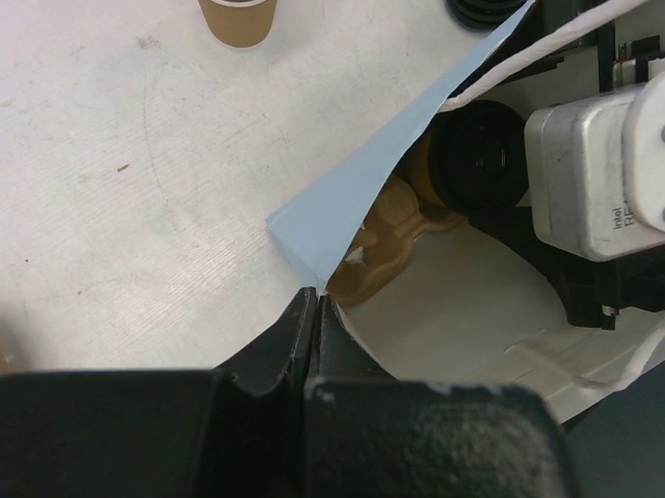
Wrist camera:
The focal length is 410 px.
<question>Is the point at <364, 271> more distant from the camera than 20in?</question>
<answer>No</answer>
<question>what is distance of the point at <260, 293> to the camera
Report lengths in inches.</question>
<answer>Approximately 15.9in</answer>
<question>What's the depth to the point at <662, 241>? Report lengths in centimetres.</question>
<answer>Approximately 10.8cm</answer>
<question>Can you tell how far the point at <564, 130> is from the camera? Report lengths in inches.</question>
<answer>Approximately 4.1in</answer>
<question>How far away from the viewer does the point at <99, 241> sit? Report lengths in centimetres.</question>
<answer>Approximately 38.2cm</answer>
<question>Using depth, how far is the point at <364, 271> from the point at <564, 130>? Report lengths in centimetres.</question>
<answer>Approximately 27.8cm</answer>
